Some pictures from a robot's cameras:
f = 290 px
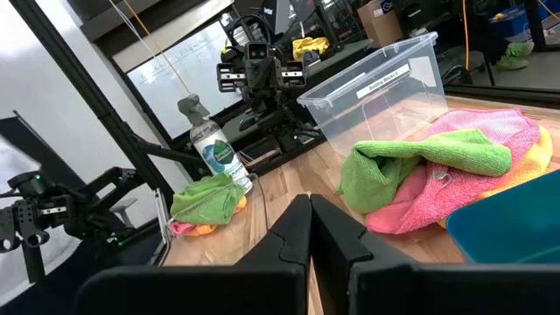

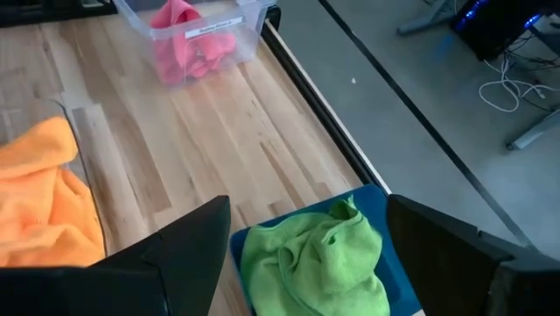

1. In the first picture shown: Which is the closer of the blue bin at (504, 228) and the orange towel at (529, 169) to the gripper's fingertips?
blue bin
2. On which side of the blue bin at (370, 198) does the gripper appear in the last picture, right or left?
left
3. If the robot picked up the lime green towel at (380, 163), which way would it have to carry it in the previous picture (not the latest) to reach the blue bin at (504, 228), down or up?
down
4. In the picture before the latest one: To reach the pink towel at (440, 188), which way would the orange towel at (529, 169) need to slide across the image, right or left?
left
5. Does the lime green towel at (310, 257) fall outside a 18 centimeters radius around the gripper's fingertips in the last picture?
Yes.
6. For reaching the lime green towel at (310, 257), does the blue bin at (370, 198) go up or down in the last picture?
down
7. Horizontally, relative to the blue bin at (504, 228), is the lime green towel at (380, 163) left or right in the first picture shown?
left
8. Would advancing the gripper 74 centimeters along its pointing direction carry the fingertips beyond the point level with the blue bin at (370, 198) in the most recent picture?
Yes.
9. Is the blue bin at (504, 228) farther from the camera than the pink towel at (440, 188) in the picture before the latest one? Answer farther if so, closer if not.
closer
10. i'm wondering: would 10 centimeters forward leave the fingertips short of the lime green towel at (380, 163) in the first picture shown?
Yes.
